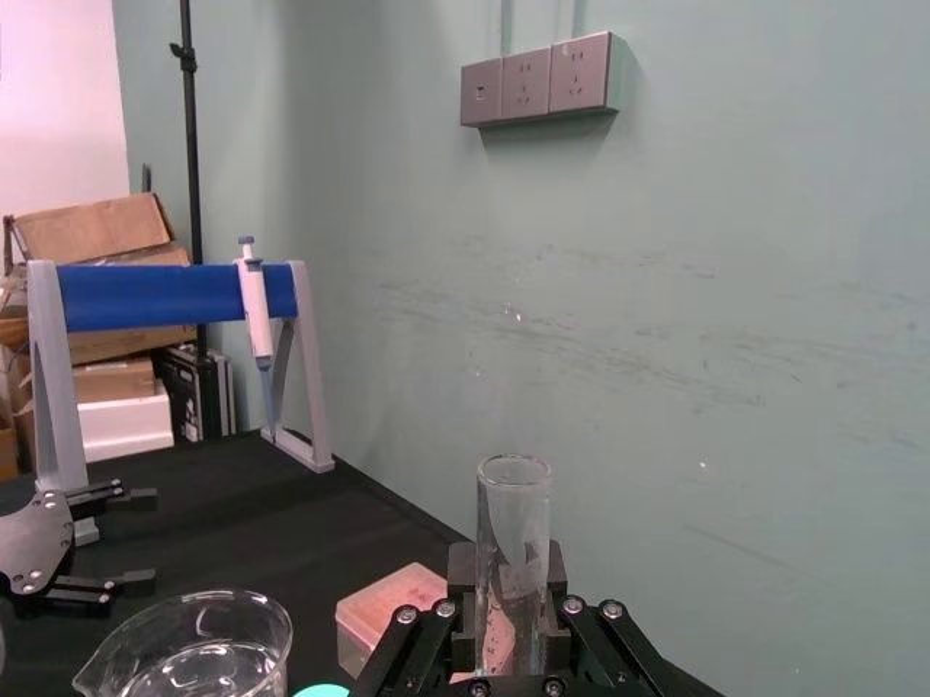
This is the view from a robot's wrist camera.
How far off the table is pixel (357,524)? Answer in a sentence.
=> Its height is 0.0 cm.
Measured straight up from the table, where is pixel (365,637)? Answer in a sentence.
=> Its height is 5.0 cm.
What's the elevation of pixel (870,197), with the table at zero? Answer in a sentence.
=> It's 38.1 cm up.
